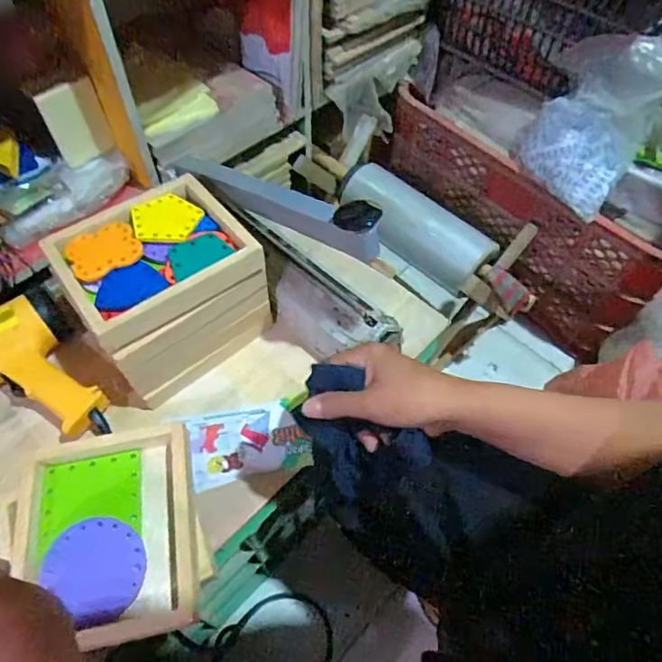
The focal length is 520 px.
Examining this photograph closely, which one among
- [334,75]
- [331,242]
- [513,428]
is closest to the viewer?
[513,428]

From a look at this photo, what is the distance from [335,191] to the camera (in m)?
0.97

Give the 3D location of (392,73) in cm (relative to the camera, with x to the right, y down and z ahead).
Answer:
(11.2, -46.8, 95.2)

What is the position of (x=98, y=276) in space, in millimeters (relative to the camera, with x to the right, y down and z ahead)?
(-237, -56, 533)

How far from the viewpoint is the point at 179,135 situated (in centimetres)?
73.3

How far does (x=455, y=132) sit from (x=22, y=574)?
912 mm

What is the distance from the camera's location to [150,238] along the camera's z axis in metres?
0.56

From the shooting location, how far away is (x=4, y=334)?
1.915 feet

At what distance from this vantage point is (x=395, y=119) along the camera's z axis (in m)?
1.03

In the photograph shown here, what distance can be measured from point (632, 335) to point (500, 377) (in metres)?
0.25

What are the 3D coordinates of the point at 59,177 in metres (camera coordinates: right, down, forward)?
(-0.359, -0.203, 0.692)

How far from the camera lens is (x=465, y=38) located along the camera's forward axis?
3.185ft

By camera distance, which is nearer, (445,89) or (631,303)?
(631,303)

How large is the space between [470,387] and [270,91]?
0.61 m

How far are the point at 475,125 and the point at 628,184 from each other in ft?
0.91

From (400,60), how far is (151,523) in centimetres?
85.4

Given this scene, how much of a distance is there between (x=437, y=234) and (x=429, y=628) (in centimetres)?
62.1

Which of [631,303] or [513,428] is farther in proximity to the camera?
[631,303]

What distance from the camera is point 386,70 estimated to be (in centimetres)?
93.8

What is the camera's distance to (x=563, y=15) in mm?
833

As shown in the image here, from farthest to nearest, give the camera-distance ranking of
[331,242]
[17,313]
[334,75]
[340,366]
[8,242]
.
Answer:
[334,75] > [8,242] > [17,313] > [331,242] > [340,366]

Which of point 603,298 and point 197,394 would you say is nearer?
point 197,394

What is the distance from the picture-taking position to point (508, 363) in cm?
105.4
